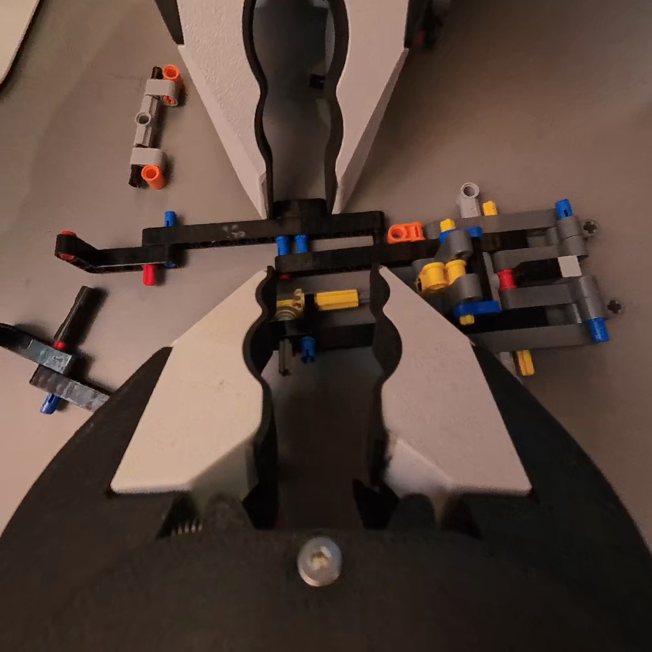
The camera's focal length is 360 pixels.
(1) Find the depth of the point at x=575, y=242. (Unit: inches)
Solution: 5.3 in
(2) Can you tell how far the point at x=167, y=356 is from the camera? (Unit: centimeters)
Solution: 9.0 cm
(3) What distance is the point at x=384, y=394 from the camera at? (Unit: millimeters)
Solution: 80 mm
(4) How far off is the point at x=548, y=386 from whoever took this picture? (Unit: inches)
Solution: 5.7 in
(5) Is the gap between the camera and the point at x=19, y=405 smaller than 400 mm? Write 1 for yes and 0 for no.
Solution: 1
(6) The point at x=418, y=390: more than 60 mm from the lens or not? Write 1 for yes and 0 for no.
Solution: 1
